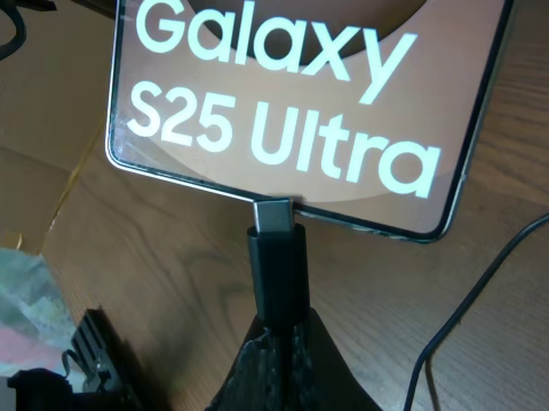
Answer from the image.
The spot at <397, 72> and the spot at <87, 354>: distance (millimeters)? 612 millimetres
What distance separates the spot at <38, 185> from the camera (millimeters)? 818 millimetres
camera to the spot at <87, 354> distance pls
Measure in millimeters. 542 millimetres
Tell me the distance between the spot at <38, 185> and the spot at <500, 391>. Measure in millimeters. 900 millimetres
Taking the spot at <397, 72> as the closer one, how much farther is the spot at <546, 265> (millimeters)? 190 millimetres
